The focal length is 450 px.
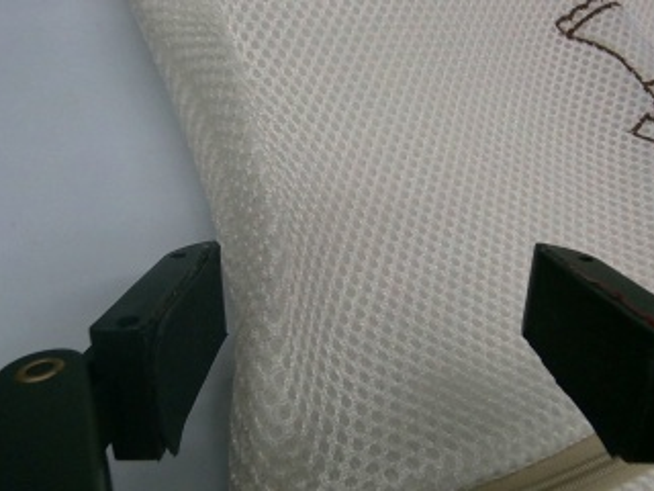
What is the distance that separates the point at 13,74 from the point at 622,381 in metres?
0.189

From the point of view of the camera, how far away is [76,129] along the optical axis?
0.142 meters

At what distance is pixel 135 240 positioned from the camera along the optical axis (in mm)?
128

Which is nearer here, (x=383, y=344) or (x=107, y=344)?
(x=107, y=344)

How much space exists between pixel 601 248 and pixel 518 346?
2.66 inches

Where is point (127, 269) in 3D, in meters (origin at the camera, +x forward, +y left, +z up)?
(0.124, 0.056, -0.007)

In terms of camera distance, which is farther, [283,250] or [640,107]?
[640,107]

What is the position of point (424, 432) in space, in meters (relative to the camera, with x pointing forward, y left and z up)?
(0.096, -0.021, -0.041)

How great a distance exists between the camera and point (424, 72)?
0.583 feet

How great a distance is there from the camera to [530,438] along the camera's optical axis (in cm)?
9.7

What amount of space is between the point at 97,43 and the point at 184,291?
0.130m

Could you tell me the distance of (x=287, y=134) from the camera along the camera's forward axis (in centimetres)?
15.4

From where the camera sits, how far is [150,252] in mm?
127

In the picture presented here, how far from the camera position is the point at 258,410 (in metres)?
0.090

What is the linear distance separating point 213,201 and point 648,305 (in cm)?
10.6

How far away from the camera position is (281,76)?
0.536 feet

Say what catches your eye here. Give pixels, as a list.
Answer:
- mesh (391, 254)
